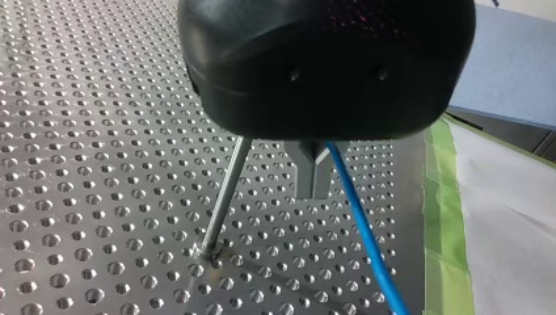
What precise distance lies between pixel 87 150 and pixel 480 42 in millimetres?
796

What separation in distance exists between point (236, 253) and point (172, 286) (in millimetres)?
49

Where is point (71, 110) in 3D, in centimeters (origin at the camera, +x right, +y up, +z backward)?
(-16.9, 4.7, -32.1)

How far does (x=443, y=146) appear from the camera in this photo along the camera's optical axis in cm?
52.0

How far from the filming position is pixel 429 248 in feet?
1.107

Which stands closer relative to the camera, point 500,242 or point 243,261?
point 243,261

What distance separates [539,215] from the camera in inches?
18.94

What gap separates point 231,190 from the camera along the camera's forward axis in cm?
22.5

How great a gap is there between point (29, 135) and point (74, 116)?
0.039 meters

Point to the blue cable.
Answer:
(366, 236)

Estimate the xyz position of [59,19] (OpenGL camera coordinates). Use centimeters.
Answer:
(-24.3, 16.5, -43.6)

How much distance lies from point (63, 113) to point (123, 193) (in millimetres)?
102

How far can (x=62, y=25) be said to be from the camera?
1.402 ft

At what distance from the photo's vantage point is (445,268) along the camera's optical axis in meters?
0.325

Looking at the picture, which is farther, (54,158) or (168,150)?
(168,150)

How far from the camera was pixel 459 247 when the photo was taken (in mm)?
355

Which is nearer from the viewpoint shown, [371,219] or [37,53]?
[371,219]

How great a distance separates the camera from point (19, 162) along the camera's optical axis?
262mm

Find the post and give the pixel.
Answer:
(223,202)
